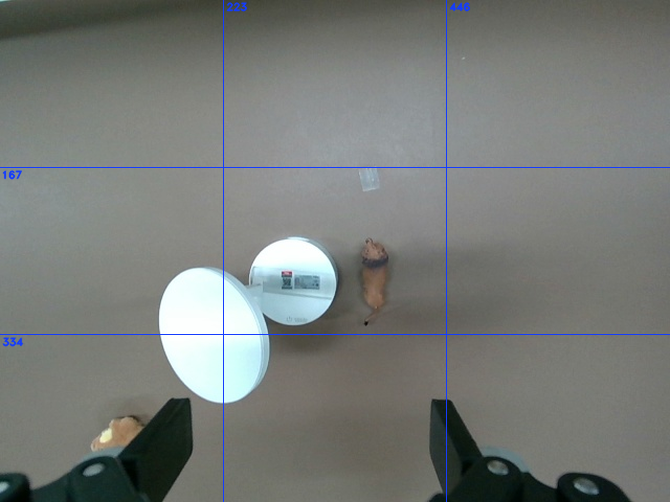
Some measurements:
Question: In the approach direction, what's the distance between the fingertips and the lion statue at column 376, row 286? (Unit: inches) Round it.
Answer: 14

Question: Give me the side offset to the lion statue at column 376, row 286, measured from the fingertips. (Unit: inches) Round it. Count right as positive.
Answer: 2

